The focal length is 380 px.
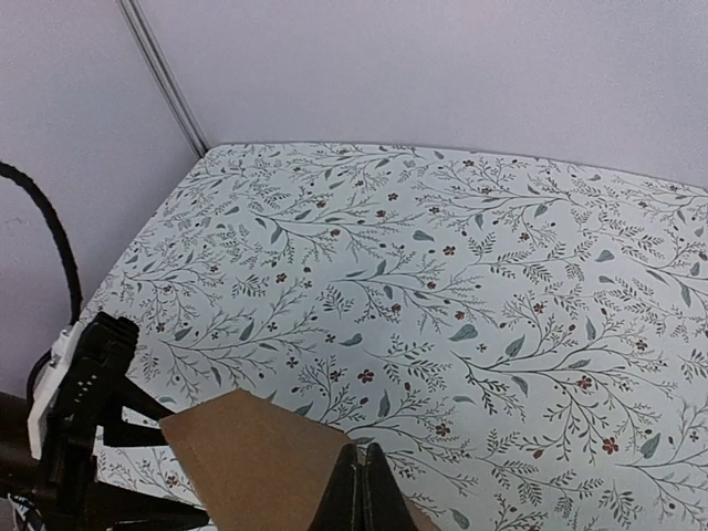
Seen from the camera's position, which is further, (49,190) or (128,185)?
(128,185)

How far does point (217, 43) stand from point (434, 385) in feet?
2.313

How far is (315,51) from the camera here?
0.578 metres

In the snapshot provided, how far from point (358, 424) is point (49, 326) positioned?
2.009 feet

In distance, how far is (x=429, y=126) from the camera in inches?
24.41

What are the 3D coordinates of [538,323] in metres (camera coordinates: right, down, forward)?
(0.211, 0.069, 0.398)

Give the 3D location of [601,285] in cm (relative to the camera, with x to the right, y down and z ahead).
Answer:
(30.8, 2.8, 40.4)

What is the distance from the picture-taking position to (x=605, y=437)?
0.297 m

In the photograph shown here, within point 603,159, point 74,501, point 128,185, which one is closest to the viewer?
point 74,501

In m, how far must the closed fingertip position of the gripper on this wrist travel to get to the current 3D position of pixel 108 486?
0.153

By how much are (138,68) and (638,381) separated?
1020mm

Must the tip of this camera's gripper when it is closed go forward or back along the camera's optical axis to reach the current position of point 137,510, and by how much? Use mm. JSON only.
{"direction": "forward", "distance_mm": 53}

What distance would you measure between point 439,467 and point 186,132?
2.862 feet

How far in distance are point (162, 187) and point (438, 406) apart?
0.759 m

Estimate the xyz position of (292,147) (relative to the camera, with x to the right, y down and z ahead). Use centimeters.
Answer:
(-13.0, -23.9, 74.7)

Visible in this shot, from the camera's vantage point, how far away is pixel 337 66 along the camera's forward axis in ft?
1.939

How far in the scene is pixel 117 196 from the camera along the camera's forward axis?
0.683 meters

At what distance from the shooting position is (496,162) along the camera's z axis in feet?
1.922

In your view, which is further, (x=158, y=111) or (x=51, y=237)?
(x=158, y=111)

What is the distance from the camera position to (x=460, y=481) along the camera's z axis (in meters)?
0.313

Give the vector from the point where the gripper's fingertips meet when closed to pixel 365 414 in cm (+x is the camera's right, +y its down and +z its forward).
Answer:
(1.0, 10.8, 28.7)

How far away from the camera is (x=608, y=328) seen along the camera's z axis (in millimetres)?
368

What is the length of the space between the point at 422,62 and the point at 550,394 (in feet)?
1.644

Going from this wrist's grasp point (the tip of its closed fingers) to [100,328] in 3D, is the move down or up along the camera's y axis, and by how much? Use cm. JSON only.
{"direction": "up", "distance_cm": 2.3}

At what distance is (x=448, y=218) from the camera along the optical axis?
1.738 ft

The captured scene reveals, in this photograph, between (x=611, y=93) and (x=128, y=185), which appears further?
(x=128, y=185)

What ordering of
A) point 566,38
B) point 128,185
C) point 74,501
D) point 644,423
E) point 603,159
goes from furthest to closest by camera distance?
1. point 128,185
2. point 603,159
3. point 566,38
4. point 644,423
5. point 74,501
